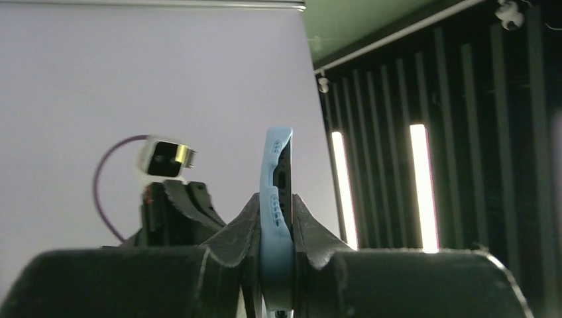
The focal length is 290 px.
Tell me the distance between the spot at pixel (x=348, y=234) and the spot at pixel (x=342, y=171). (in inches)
Around 26.6 inches.
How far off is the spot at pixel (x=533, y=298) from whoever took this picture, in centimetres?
About 155.9 centimetres.
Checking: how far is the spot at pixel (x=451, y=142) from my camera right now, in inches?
Roughly 69.0 inches.
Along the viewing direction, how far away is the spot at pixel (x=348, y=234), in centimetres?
297.8 centimetres from the camera.
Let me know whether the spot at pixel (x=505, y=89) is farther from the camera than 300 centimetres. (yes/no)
No.
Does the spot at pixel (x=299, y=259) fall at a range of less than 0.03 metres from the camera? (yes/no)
No.
